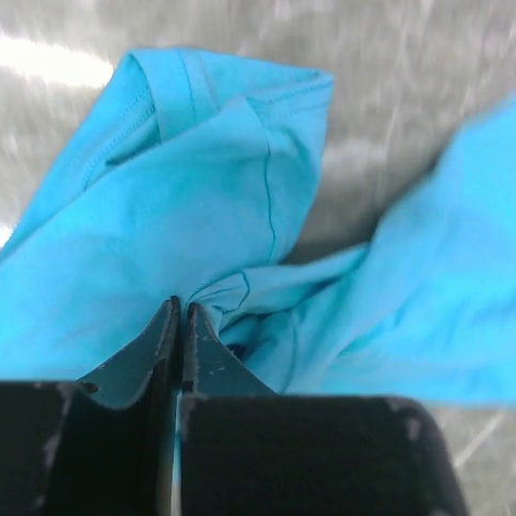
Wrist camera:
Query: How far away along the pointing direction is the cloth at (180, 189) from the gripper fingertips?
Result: 6.5 cm
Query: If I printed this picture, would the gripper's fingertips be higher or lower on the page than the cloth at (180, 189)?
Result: lower
